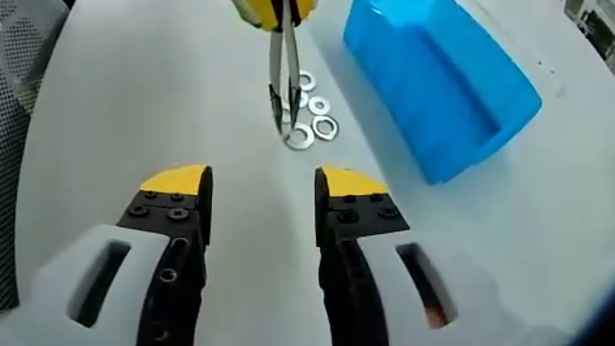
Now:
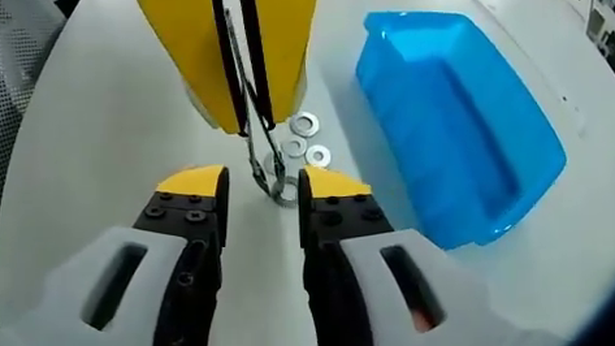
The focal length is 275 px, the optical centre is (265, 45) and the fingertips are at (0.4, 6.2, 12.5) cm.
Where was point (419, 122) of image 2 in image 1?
[403, 77]
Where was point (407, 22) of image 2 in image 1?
out of view
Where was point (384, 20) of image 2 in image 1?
out of view
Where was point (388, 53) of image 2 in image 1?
[372, 18]
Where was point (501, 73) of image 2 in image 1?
[474, 33]
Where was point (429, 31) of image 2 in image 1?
[406, 1]
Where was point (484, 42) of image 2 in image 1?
[456, 8]
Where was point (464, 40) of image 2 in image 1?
[438, 8]
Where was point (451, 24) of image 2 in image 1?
out of view
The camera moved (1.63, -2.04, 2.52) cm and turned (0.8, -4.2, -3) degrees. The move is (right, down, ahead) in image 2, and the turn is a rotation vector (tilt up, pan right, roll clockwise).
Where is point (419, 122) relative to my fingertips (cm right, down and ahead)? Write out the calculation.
In image 1: (403, 77)
Lens distortion: too large to triangulate
Estimated depth: about 13.5 cm
Right of the camera: about 8.8 cm
Down from the camera: about 4.4 cm
From the fingertips = (right, down, depth) - fingertips = (8.8, 4.4, 13.5) - (0.4, 6.2, 12.5) = (8.4, -1.8, 1.0) cm
If I closed now, would that point be between the fingertips? no
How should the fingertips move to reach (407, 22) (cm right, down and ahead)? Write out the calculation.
In image 1: out of view, so can't triangulate
Estimated depth: about 19.4 cm
Right of the camera: about 11.1 cm
Down from the camera: about -1.7 cm
From the fingertips = (right, down, depth) - fingertips = (11.1, -1.7, 19.4) - (0.4, 6.2, 12.5) = (10.7, -7.9, 6.9) cm
If I closed now, would that point be between the fingertips? no
